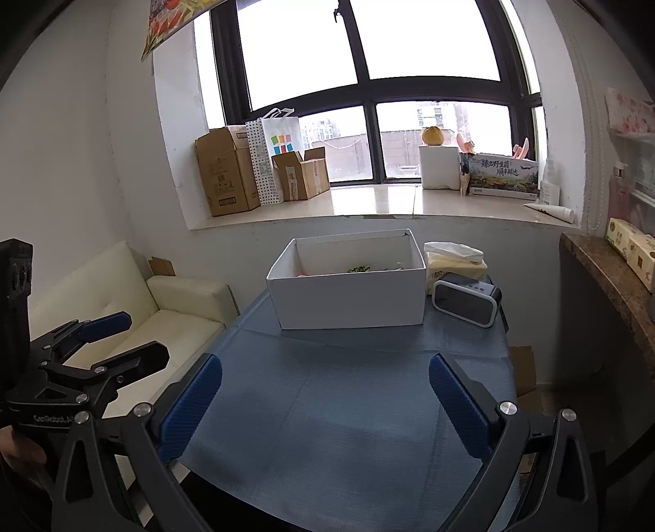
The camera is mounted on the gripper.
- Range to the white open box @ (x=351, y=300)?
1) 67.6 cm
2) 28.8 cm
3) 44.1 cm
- 3
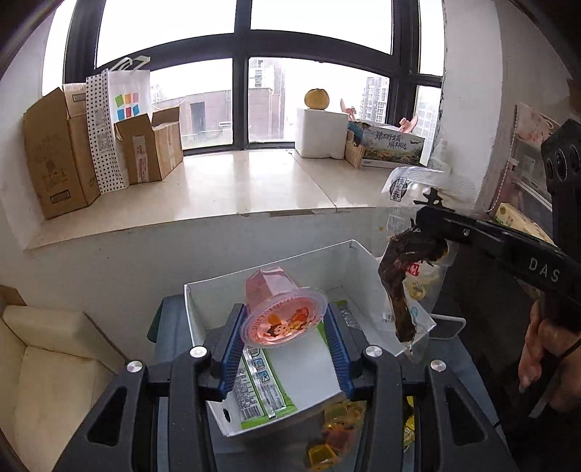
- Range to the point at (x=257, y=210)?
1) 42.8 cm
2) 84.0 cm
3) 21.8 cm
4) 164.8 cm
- 1
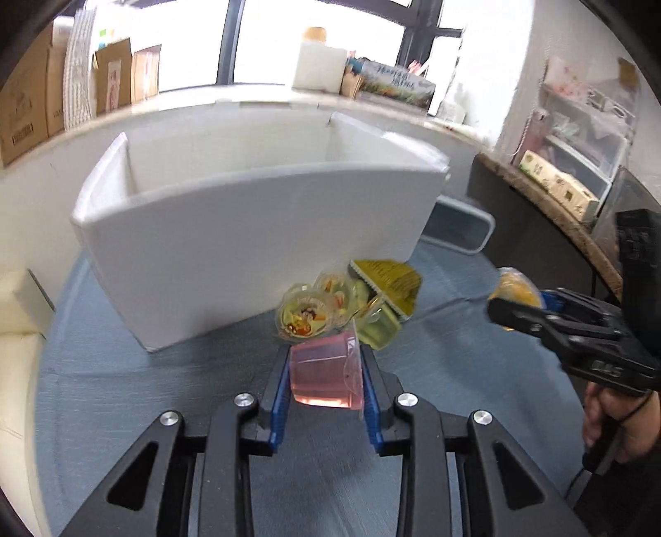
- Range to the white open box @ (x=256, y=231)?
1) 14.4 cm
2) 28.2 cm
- 1
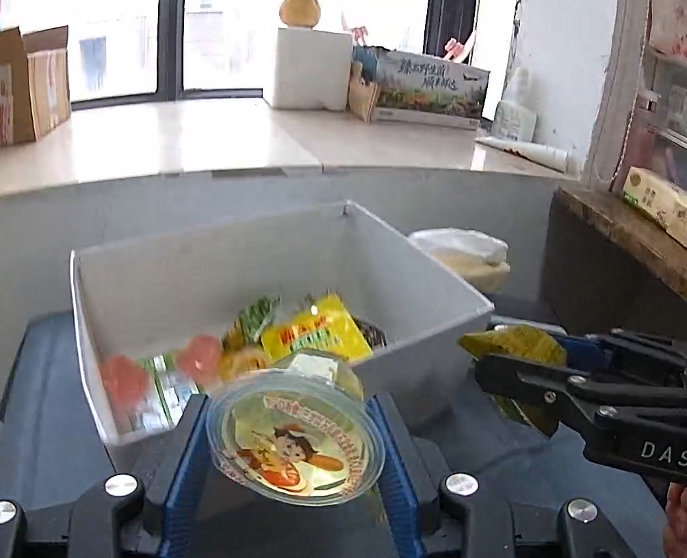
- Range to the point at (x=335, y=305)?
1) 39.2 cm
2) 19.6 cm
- 1
